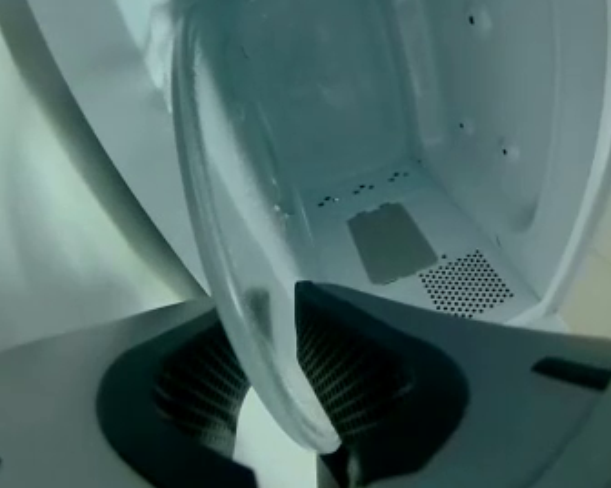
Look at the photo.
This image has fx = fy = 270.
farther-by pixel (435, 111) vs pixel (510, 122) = 4.1 in.
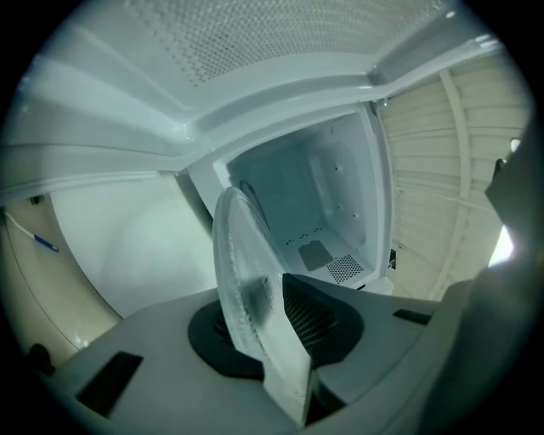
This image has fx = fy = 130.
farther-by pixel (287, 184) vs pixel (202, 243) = 9.9 in.
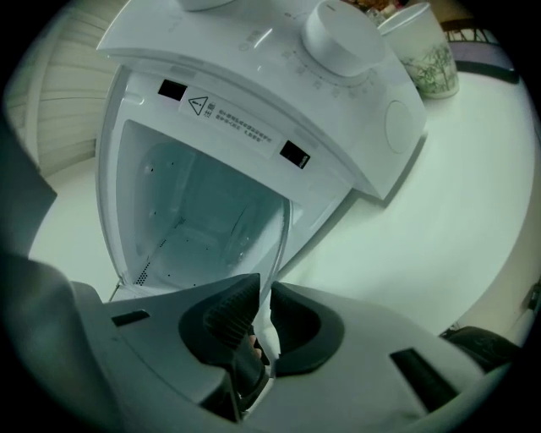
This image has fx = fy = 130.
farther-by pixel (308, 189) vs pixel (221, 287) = 1.3 in.
